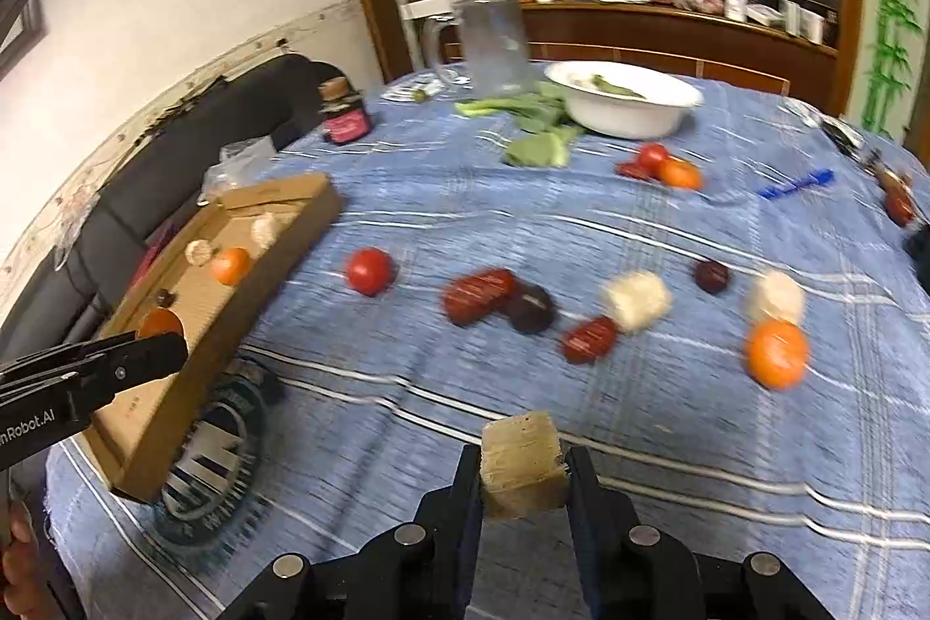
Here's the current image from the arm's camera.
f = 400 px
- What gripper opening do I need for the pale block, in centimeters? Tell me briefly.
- I'd put it at 2.2 cm.
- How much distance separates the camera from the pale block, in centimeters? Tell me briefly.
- Estimated at 10.3 cm.
